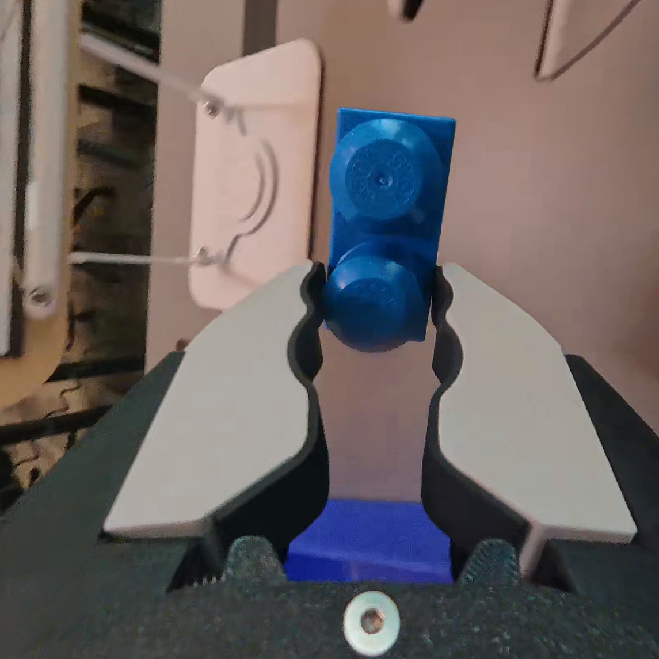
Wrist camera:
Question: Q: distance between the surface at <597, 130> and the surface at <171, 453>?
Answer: Approximately 254 mm.

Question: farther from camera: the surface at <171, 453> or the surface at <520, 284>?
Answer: The surface at <520, 284>.

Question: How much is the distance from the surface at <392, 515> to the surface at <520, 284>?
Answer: Approximately 161 mm.

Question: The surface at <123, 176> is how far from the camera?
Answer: Approximately 2128 mm.

